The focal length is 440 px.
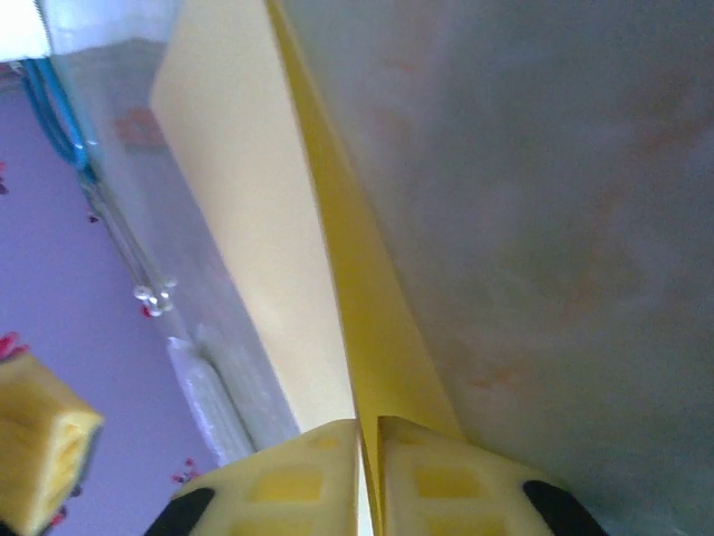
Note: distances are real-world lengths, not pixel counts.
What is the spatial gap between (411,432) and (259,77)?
0.075 m

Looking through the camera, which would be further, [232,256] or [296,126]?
[232,256]

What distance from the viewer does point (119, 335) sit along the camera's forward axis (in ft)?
2.173

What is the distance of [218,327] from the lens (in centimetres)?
23.7

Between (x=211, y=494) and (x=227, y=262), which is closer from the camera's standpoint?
(x=211, y=494)

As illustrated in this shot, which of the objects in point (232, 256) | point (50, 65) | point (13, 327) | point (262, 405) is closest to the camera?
point (232, 256)

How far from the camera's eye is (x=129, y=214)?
333 mm

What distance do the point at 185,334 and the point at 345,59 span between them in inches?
13.69

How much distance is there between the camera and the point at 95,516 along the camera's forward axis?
2.013 feet

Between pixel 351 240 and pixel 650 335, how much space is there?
52 mm

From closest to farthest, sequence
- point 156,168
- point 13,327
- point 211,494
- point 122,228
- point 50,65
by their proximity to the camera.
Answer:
point 211,494, point 156,168, point 50,65, point 122,228, point 13,327

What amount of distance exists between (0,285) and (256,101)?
71.3 cm

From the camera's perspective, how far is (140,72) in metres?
0.151

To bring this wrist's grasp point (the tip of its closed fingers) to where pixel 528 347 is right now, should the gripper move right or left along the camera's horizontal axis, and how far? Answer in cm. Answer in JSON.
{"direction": "right", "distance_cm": 2.1}

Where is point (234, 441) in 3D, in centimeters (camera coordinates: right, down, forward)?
(-9.2, 12.6, 31.6)

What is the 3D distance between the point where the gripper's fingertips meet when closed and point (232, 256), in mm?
88

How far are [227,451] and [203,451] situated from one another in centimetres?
43.4

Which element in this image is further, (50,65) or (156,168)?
(50,65)

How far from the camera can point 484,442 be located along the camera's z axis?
0.254 feet

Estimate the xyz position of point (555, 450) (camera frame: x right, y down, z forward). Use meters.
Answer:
(0.029, 0.027, 0.064)

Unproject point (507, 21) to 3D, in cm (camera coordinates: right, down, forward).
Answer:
(1.5, -2.5, 4.3)

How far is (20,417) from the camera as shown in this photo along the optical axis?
11.8cm

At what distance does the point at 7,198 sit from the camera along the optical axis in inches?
24.69

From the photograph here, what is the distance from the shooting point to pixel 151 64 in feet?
0.450

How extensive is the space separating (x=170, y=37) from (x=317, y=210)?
69 millimetres

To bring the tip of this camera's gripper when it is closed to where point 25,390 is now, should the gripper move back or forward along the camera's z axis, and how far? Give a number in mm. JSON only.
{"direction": "forward", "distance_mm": 23}

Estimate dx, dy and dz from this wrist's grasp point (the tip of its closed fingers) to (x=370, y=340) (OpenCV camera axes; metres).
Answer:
(0.001, -0.021, 0.001)
